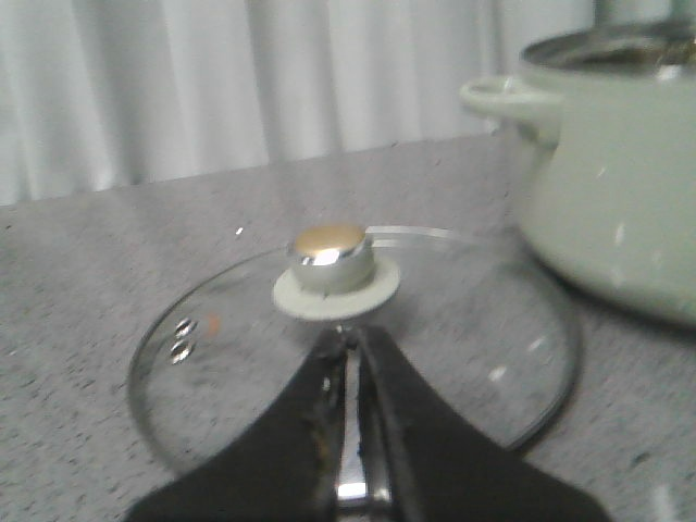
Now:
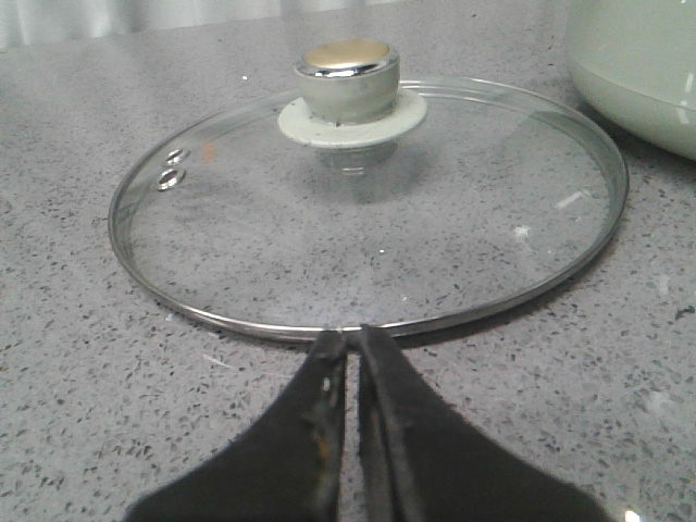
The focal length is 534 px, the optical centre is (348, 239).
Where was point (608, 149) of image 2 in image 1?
[562, 297]
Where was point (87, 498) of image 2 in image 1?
out of view
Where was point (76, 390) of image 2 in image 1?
out of view
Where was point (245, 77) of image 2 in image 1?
[240, 230]
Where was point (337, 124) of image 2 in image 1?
[325, 296]
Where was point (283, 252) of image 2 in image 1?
hidden
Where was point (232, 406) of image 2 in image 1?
out of view
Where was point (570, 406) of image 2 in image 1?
out of view
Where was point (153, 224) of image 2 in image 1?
[168, 389]
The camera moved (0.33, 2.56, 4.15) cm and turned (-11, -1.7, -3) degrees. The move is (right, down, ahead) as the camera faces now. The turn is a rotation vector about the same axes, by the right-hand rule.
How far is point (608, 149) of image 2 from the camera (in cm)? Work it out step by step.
Match in image 1: (562, 297)
Lens distortion: small
Without the rotation = (562, 297) rotated by (11, 1.7, 3) degrees = (579, 206)
Parallax in y = 206 − 149 = 57 px
Pixels from centre = 206 − 239 = -33 px
Depth = (focal length × move down − pixels from centre × move ahead) ÷ parallax = (534 × 2.56 − (-33) × 4.15) ÷ 57 = (1367.04 − (-136.95)) ÷ 57 = 1503.99 ÷ 57 = 26.4 cm
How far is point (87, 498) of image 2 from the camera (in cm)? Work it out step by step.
Match in image 1: out of view, so can't triangulate
Depth by eye ≈ 14.6 cm
